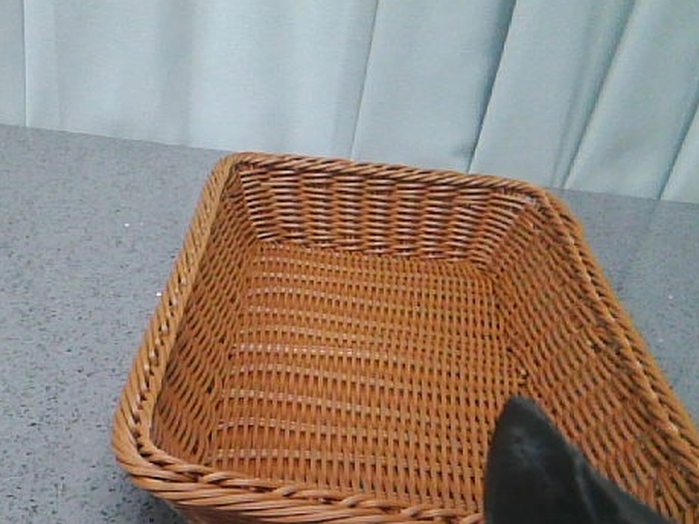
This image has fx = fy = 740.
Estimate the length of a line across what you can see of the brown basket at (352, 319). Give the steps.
Physical size ≈ 24.1 cm
Edge pixels: (143, 340), (676, 399)
Apparent size = √((676 − 143)² + (399 − 340)²) = 536 px
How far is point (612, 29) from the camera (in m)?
0.646
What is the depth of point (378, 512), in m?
0.265
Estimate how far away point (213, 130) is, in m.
0.726
